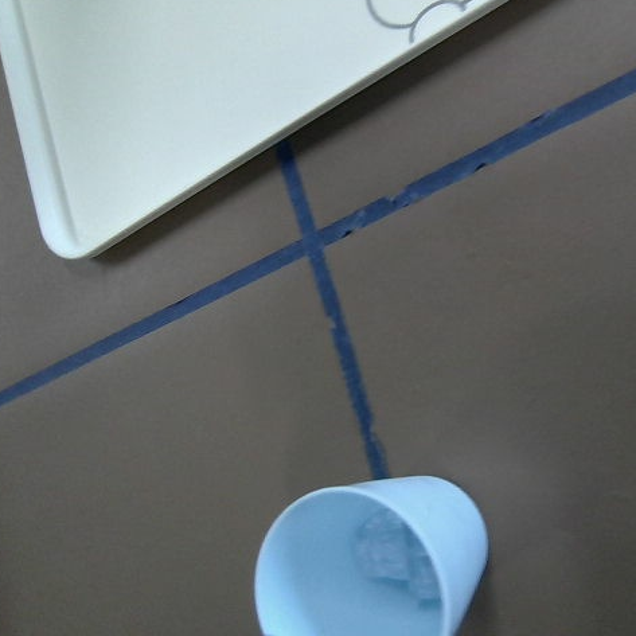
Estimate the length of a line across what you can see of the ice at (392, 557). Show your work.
True size: about 4.5 cm
Opposite edges: (363, 525), (430, 600)
Size in pixels = sqrt((430 - 363)^2 + (600 - 525)^2) = 101 px
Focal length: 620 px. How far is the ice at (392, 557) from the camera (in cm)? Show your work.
Distance = focal length * true size / size in pixels = 620 * 4.5 / 101 = 27.6 cm
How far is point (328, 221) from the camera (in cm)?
32.7
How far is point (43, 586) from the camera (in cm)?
39.4
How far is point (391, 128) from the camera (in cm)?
31.6
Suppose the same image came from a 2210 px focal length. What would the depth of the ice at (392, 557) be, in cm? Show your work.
Distance = focal length * true size / size in pixels = 2210 * 4.5 / 101 = 98.5 cm
